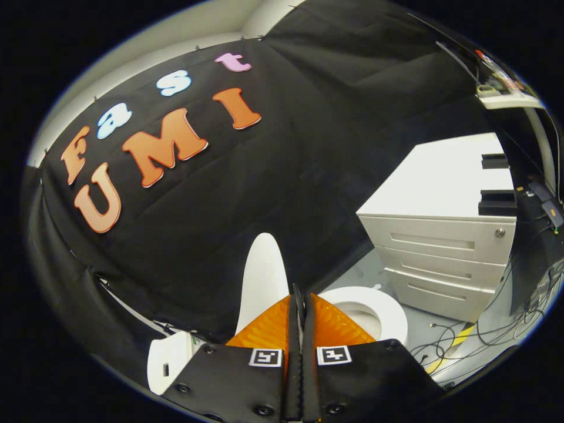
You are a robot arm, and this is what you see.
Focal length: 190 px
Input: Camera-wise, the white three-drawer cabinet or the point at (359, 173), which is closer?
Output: The white three-drawer cabinet.
